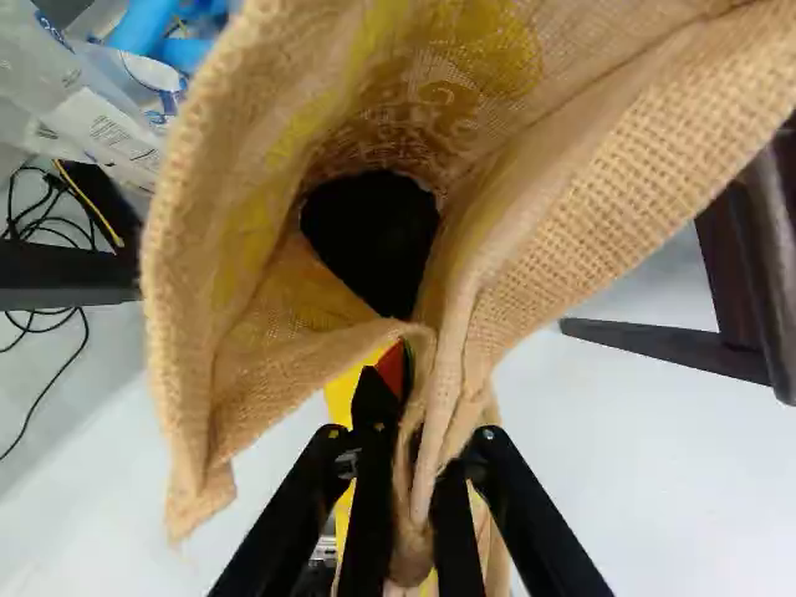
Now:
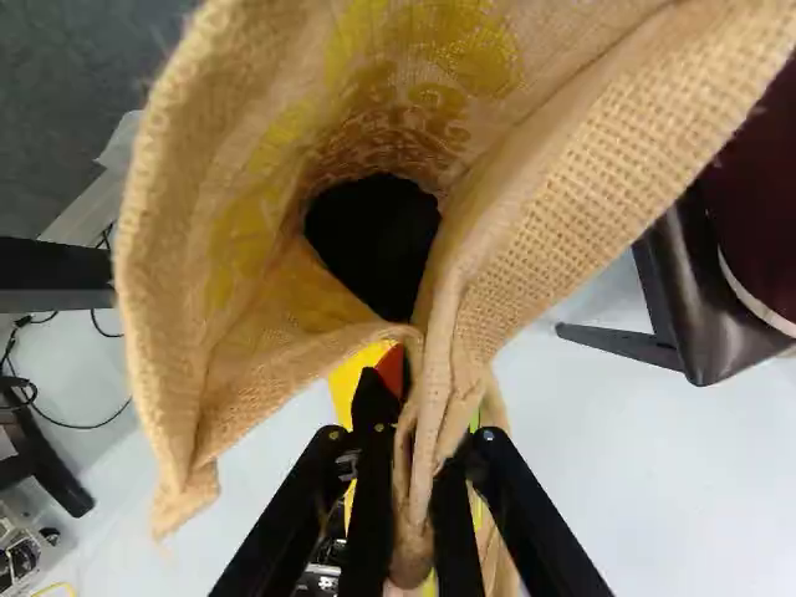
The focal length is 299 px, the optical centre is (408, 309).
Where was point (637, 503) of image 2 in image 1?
[652, 521]
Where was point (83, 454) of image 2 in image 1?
out of view
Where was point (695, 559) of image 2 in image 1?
[711, 575]
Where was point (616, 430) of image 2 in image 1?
[629, 441]
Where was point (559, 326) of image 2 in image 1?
[563, 322]
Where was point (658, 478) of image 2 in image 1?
[674, 491]
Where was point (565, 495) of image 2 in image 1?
[572, 520]
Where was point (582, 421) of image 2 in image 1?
[591, 432]
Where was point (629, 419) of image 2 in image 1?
[644, 427]
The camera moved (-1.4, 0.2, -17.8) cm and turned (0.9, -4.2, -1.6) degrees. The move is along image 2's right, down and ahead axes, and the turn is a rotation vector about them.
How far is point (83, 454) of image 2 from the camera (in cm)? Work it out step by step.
In image 1: out of view, so can't triangulate
Depth ≈ 91.1 cm
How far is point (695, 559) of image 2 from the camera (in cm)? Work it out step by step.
In image 1: (711, 575)
Lens distortion: too large to triangulate
Depth ≈ 88.0 cm
